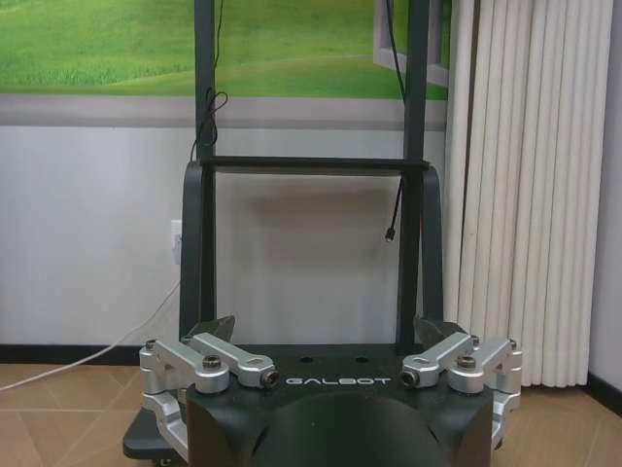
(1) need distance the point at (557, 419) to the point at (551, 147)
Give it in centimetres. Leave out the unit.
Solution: 65.3
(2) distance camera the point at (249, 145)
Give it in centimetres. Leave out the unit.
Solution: 105.8
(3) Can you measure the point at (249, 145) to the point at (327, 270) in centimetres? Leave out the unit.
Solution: 41.7
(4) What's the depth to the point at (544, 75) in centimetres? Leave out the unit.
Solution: 91.4
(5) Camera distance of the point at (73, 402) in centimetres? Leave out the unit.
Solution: 92.7
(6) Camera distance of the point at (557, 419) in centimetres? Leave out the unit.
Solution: 89.1
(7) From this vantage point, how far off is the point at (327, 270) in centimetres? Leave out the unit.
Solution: 110.2
